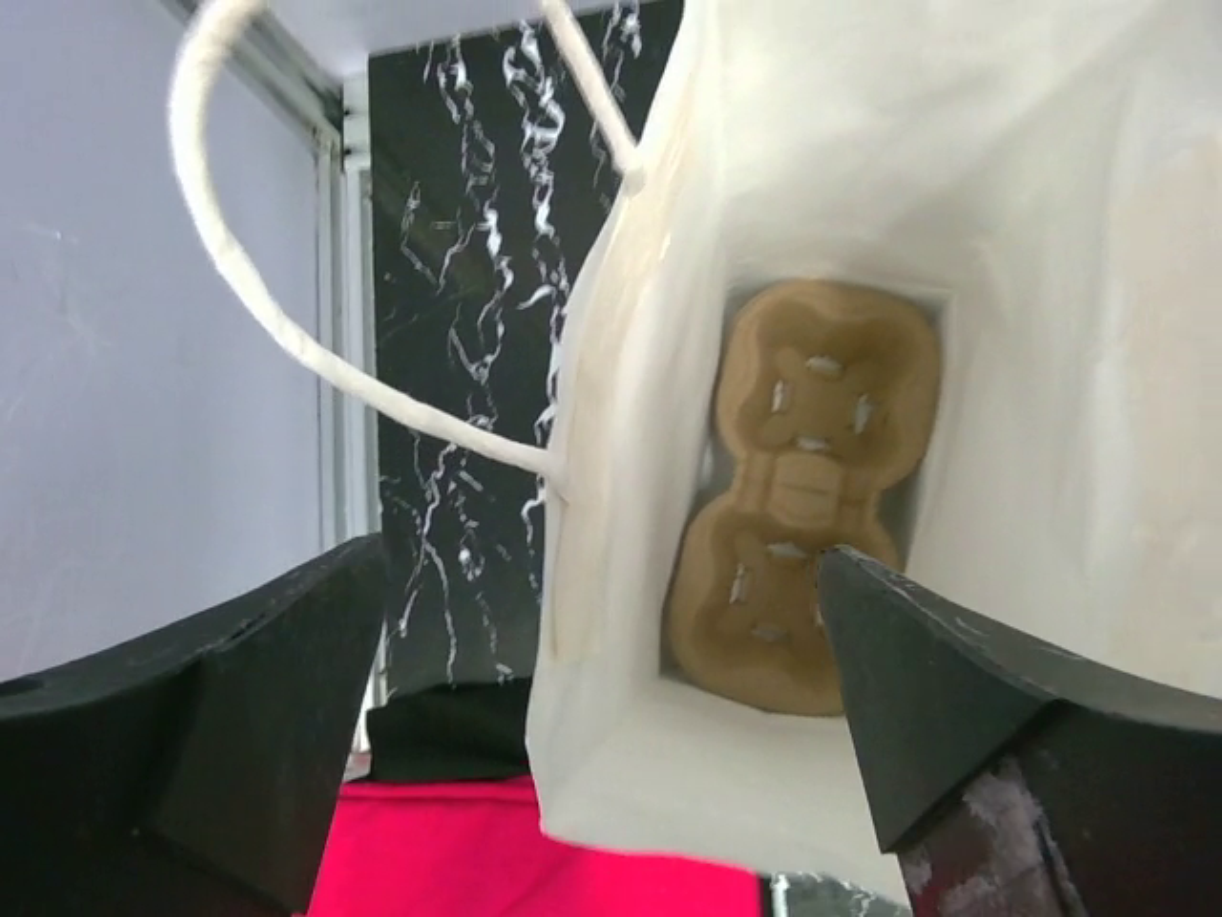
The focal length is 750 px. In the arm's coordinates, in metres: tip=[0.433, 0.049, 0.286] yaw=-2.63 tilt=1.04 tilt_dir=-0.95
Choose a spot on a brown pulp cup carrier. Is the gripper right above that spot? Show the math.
Brown pulp cup carrier: pixel (829, 367)
Where the gripper would land: (691, 580)
Gap right in the picture: about 0.075 m
Gap up in the picture: about 0.119 m
Picture right, in the arm's axes = (cos(yaw), sin(yaw)) = (cos(-2.63), sin(-2.63)) = (-0.872, -0.490)
Picture up, in the arm's axes = (-sin(yaw), cos(yaw)) = (0.490, -0.872)
Move = gap right * picture right + gap up * picture up = 0.075 * (-0.872, -0.490) + 0.119 * (0.490, -0.872) = (-0.007, -0.141) m
Target = tip + move = (0.433, 0.049) + (-0.007, -0.141) = (0.426, -0.092) m
Distance to move = sqrt((-0.007)^2 + (-0.141)^2) = 0.141 m
Lined up (within 0.02 m)? 0.141 >= 0.02, so no
